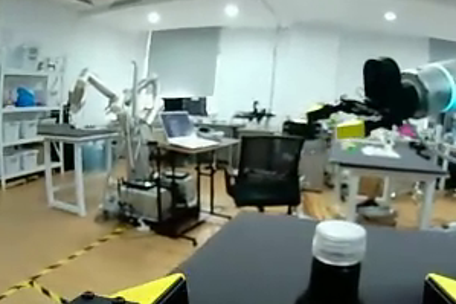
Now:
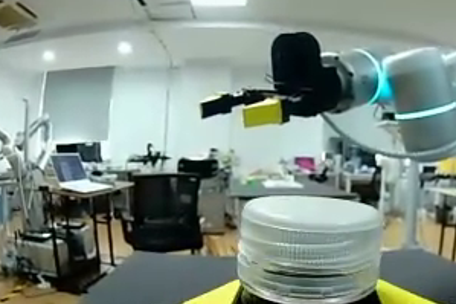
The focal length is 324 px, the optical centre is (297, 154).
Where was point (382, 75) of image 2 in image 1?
[455, 89]
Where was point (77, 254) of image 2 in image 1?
[178, 202]
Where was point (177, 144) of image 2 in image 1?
[283, 100]
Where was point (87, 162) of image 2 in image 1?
[193, 116]
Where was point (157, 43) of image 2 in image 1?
[264, 7]
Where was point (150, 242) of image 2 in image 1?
[251, 196]
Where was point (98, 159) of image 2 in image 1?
[203, 113]
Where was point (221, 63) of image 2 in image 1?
[329, 26]
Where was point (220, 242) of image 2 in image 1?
[316, 200]
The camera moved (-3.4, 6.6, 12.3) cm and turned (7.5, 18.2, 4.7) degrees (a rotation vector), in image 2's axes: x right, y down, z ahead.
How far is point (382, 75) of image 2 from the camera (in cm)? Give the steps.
Match in image 1: (455, 89)
Lens distortion: too large to triangulate
Depth by eye: about 46.8 cm
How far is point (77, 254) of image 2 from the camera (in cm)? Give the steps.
Match in image 1: (178, 202)
Lens distortion: too large to triangulate
Depth by eye: about 193.1 cm
